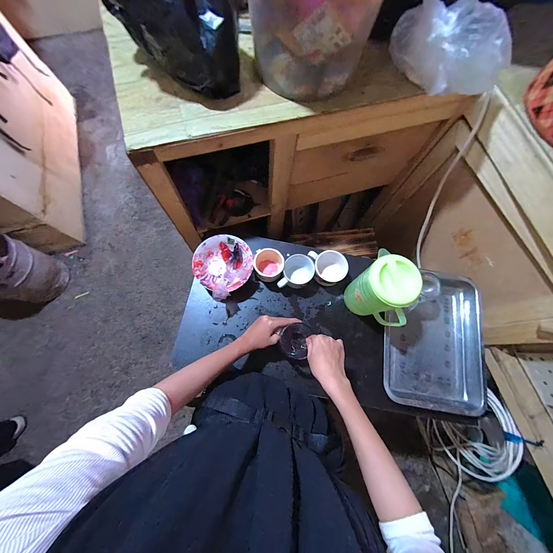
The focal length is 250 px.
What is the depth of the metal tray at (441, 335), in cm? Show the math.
Edges: (435, 272), (435, 411)
Physical span ~ 36.7 cm
Apparent span = 411 - 272 = 139 px
Depth = focal length * physical span / apparent span = 250 * 36.7 / 139 = 66.0 cm
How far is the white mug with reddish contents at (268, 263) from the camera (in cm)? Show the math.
Edges: (268, 248), (268, 282)
Physical span ~ 9.1 cm
Apparent span = 282 - 248 = 34 px
Depth = focal length * physical span / apparent span = 250 * 9.1 / 34 = 66.9 cm
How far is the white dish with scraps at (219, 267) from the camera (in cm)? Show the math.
Edges: (200, 284), (246, 242)
Physical span ~ 16.3 cm
Apparent span = sqrt((246 - 200)**2 + (284 - 242)**2) = 62 px
Depth = focal length * physical span / apparent span = 250 * 16.3 / 62 = 65.7 cm
